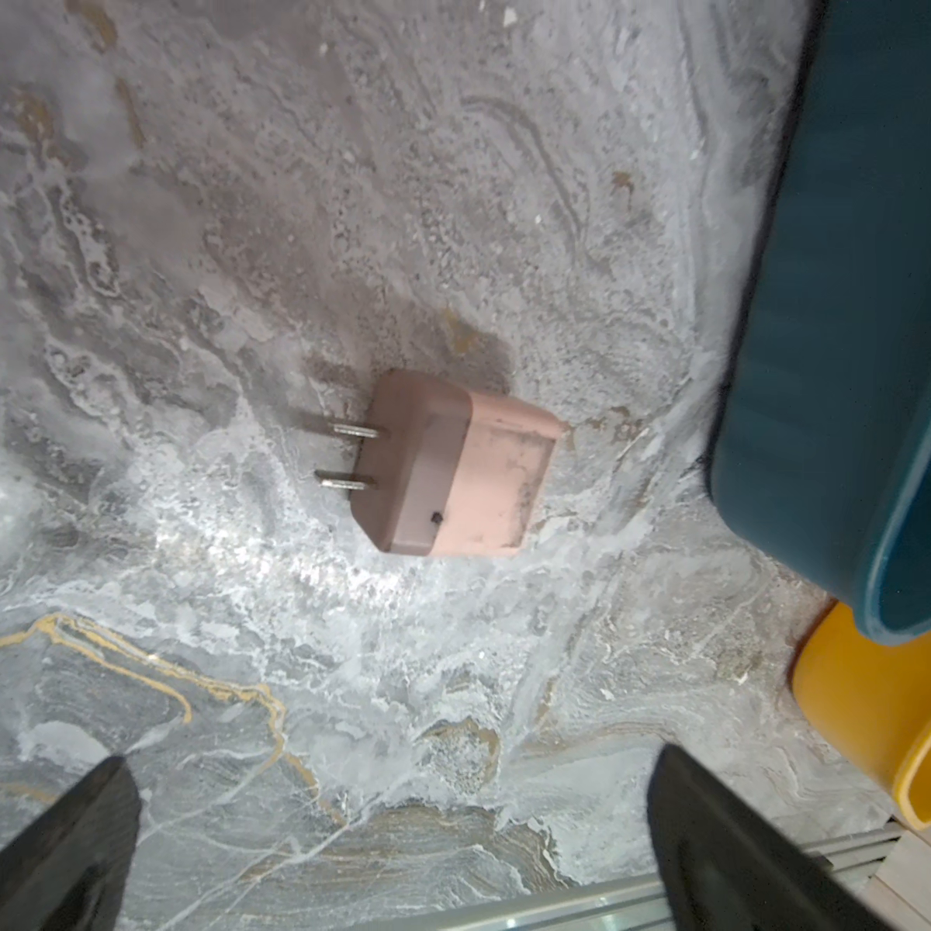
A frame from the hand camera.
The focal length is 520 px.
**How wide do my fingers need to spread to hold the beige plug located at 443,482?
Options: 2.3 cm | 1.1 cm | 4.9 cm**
4.9 cm

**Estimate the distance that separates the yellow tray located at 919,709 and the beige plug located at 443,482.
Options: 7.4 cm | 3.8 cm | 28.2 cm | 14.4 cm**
28.2 cm

